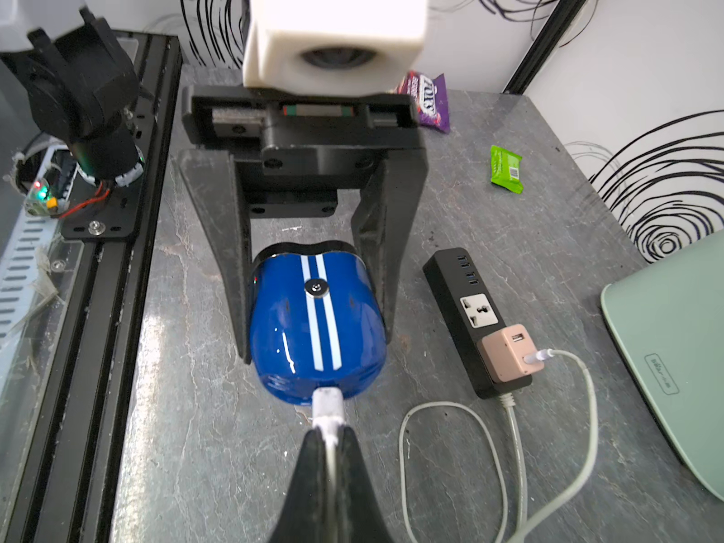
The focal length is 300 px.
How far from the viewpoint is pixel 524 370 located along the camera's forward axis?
28.2 centimetres

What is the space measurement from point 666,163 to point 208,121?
2.222 feet

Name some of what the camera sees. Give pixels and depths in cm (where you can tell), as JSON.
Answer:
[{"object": "pinkish adapter", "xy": [506, 353], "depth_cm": 29.3}, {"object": "black power strip", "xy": [467, 306], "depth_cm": 35.6}, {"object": "electric shaver", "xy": [316, 324], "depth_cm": 11.2}, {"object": "white cable plug", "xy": [328, 404]}]

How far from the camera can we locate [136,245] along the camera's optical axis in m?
0.313

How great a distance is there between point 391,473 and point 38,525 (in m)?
0.275

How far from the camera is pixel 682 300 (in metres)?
0.351

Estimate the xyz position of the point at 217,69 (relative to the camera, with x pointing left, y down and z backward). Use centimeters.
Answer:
(25.0, -32.3, -49.5)

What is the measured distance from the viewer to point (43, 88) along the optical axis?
0.219 m

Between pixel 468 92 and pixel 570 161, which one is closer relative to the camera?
pixel 570 161

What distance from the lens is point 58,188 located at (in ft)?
0.999

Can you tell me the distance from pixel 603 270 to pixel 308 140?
52.4 cm

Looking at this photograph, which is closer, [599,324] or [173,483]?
[173,483]

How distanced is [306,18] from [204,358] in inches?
11.55

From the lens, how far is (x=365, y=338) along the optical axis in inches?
4.52

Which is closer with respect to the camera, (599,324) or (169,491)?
(169,491)

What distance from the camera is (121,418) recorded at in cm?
24.3

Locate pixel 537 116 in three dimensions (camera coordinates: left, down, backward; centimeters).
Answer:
(-35.9, -30.1, -67.5)

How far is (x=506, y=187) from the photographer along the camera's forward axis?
527mm
